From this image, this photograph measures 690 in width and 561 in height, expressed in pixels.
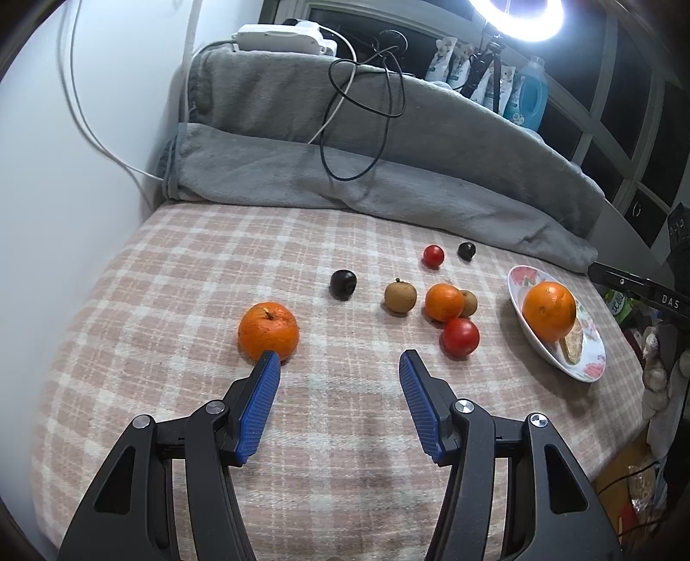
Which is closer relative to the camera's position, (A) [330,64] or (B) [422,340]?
(B) [422,340]

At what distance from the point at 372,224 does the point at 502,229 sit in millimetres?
226

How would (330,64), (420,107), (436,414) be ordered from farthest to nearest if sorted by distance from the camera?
(420,107), (330,64), (436,414)

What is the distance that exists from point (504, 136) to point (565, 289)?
259 millimetres

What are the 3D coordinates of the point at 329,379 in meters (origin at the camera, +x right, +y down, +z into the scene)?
(-0.007, 0.062, 0.169)

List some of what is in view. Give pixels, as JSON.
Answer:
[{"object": "white wall", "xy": [64, 172]}, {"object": "ring light", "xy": [517, 17]}]

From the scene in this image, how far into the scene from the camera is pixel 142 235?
23.0 cm

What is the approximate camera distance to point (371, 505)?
0.111 meters

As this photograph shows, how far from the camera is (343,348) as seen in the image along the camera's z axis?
19.1cm

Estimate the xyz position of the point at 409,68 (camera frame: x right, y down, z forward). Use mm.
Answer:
(210, -647, 568)

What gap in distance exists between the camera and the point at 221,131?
29.2 centimetres

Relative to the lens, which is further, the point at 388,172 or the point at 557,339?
the point at 388,172

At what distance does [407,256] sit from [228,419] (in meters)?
0.263

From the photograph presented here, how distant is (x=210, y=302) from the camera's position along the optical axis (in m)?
0.194

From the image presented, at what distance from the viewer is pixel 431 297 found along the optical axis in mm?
223

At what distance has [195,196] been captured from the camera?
0.288 m

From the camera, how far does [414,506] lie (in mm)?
112

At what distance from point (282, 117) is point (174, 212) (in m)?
0.189
